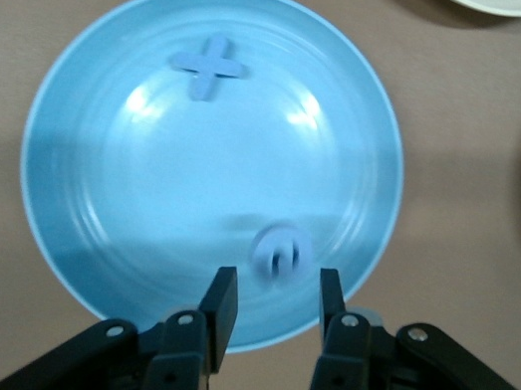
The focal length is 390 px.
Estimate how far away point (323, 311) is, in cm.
12.9
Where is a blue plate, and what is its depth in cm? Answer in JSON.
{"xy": [91, 241], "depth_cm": 21.0}
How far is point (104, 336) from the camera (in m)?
0.106
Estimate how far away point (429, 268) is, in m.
0.254
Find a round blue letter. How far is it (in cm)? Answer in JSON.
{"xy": [281, 253], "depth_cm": 22.9}
